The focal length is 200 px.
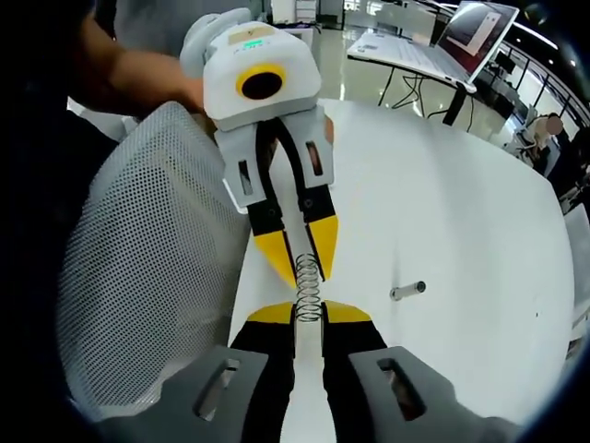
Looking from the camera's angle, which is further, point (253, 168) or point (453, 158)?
point (453, 158)

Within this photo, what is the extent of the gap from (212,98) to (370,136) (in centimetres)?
31.1

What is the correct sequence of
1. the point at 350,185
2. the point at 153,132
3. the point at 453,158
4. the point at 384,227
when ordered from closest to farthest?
the point at 153,132, the point at 384,227, the point at 350,185, the point at 453,158

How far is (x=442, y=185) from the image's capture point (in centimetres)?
27.4

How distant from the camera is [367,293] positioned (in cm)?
20.3

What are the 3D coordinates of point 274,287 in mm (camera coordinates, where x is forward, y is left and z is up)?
(211, 33, -79)

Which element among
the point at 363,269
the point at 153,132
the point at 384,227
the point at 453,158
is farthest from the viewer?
the point at 453,158

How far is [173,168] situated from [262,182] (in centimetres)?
10.5

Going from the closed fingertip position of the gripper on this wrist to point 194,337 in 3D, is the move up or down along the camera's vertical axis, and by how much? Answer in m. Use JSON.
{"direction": "down", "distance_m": 0.083}

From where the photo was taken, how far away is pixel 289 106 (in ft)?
0.39

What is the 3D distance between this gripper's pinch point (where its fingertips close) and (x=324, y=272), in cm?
2.8

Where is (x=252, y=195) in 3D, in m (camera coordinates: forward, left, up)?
(0.133, 0.036, 0.016)

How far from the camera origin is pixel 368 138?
0.33m

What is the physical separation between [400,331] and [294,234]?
177mm

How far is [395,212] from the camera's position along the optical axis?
0.25m

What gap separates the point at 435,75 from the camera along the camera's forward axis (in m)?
0.22

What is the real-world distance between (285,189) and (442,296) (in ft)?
0.87

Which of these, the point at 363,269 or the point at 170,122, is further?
the point at 363,269

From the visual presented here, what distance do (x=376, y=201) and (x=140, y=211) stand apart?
0.924 ft

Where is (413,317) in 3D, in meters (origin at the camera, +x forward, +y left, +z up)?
(0.184, -0.131, -0.120)

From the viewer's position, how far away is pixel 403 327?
0.590ft

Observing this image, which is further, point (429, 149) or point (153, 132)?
point (429, 149)

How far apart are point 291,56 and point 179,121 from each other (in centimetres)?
13.8

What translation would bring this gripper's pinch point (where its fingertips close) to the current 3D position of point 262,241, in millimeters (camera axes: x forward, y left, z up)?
(9, 33, 45)

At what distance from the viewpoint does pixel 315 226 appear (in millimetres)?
135

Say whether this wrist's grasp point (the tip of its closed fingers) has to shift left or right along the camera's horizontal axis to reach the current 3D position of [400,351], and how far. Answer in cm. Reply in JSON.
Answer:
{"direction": "right", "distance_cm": 3.2}

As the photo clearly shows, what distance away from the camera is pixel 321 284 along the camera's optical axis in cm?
21.1
